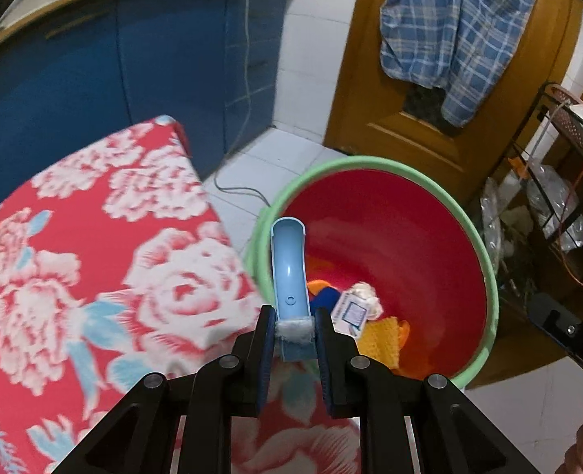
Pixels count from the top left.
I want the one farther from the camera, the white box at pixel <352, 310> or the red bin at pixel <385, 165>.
Farther: the white box

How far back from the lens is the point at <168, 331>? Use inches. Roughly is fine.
I'd say 5 in.

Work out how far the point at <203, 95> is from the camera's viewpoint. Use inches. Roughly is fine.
I'd estimate 28 in.

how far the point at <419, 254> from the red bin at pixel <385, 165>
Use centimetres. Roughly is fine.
Roughly 13 cm in a straight line.

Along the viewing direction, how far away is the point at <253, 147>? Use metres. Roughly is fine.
It's about 1.15 m away.

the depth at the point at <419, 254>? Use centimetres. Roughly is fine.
About 31 cm.

